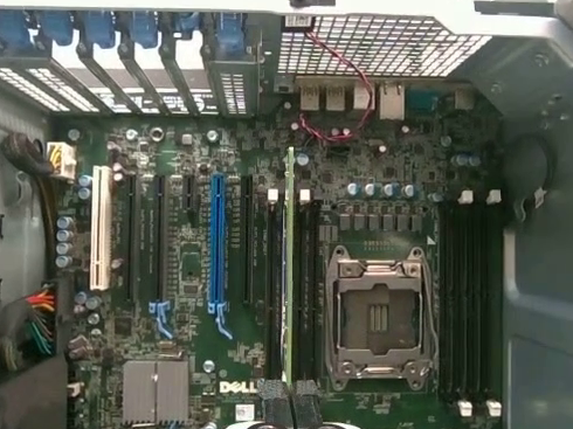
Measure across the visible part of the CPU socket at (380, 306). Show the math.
Actual size ≈ 8.3 cm
Opposite edges: (379, 377), (381, 260)
Size in the image = √((381 - 379)² + (377 - 260)²) = 117 px
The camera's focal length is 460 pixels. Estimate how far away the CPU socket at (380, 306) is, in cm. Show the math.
Distance = focal length × actual size / size in the image = 460 × 8.3 / 117 = 32.6 cm
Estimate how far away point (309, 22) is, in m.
0.199
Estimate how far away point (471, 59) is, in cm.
26.8
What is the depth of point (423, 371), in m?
0.328
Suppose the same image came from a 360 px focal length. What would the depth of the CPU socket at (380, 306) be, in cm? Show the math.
Distance = focal length × actual size / size in the image = 360 × 8.3 / 117 = 25.5 cm
